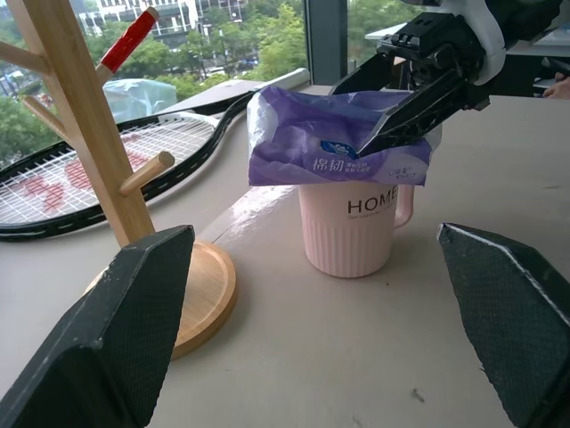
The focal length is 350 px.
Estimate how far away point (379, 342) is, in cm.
22.6
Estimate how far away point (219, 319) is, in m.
0.252
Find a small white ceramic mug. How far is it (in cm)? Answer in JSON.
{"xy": [355, 234], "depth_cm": 25.2}
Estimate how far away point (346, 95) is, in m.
0.232
